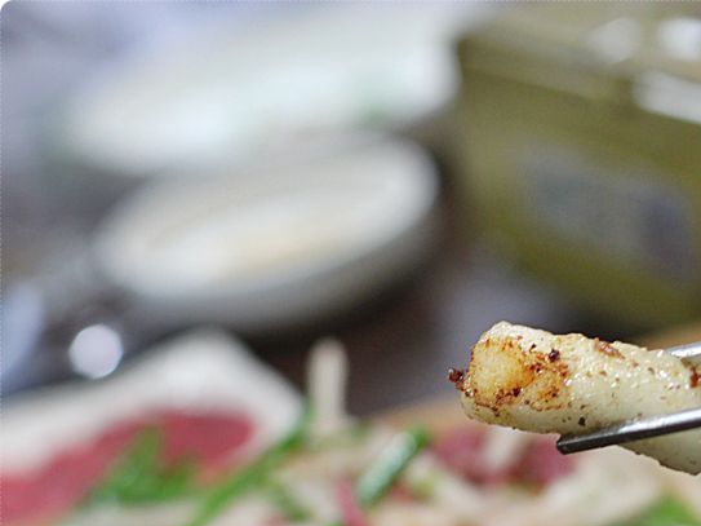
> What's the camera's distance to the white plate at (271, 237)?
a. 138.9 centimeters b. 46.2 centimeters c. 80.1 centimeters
c.
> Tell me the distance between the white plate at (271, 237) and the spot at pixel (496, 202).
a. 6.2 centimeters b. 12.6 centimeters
b.
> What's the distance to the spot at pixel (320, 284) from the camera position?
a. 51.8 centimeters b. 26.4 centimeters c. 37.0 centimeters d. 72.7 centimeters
d.
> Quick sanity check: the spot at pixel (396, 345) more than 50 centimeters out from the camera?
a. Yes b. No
a.
